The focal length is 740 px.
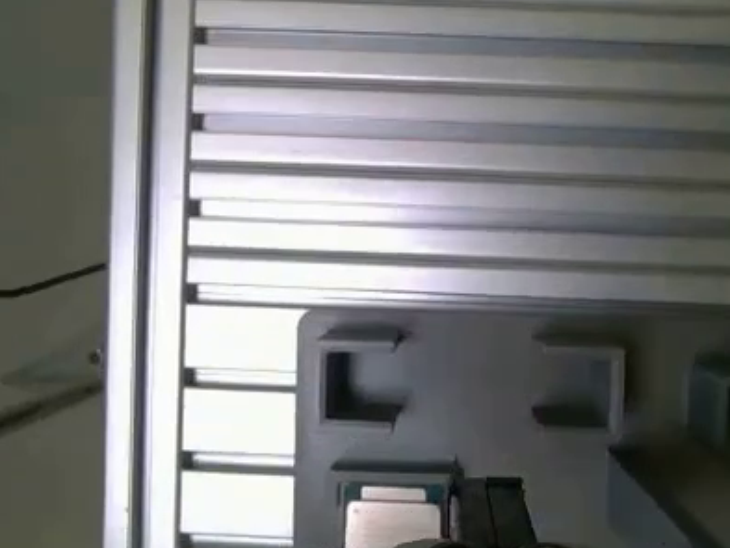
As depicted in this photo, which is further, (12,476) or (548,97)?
(12,476)

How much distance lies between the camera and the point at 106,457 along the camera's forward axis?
356mm

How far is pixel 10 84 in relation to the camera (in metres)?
1.232

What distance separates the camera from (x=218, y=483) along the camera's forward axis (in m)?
0.352

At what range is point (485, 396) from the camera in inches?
13.05

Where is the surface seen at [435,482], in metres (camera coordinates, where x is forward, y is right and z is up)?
(0.323, 0.031, -0.092)

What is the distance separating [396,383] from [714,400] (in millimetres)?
137

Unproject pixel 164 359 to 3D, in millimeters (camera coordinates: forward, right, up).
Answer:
(353, -93, -40)

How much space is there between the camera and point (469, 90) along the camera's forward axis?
13.23 inches

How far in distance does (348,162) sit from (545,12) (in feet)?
0.372

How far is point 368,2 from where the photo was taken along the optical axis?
13.38 inches

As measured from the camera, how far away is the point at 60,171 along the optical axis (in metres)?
1.227

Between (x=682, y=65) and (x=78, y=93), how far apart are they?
3.599 feet

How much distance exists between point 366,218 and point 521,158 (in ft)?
0.250

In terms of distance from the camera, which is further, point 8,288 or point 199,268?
point 8,288

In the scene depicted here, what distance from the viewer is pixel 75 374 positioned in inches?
48.48

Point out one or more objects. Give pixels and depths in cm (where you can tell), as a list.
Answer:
- silvery square cpu [392,532]
- grey plastic tray [465,415]: 33.3 cm
